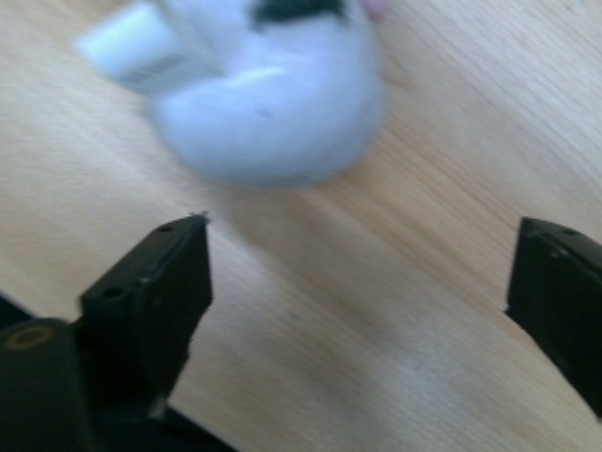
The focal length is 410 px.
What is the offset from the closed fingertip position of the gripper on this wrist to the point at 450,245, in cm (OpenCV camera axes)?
(3.2, 0.0, 1.7)

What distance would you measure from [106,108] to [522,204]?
0.437ft

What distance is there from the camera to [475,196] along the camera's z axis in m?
0.125

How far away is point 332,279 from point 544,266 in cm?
6.8

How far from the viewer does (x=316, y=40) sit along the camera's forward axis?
0.075 metres

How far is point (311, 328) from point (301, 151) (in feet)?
0.245

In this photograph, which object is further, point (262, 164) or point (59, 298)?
point (59, 298)

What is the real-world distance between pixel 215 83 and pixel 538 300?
0.251 feet

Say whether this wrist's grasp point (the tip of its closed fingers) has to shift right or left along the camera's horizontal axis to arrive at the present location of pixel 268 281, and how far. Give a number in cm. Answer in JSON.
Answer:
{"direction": "left", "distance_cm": 2.7}

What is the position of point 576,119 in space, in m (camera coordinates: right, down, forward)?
(0.084, -0.032, 0.118)

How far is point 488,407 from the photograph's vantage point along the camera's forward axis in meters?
0.138

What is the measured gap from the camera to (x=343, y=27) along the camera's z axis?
78 mm

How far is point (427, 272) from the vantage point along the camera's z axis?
13.1 cm

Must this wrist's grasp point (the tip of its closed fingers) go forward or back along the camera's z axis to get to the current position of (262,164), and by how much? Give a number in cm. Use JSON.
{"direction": "back", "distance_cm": 2.9}

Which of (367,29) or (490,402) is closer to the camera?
(367,29)

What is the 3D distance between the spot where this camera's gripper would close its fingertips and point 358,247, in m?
0.020

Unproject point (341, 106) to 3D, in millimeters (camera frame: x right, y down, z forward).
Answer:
(8, -23, 79)

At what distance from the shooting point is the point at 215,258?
0.136 meters

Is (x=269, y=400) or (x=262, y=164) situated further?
(x=269, y=400)

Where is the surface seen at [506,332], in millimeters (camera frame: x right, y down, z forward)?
(69, 36, 132)

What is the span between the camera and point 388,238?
0.130m

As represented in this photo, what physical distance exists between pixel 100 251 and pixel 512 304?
0.125m

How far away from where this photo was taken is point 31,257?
14.2 centimetres

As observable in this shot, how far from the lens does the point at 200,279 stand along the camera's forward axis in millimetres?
93
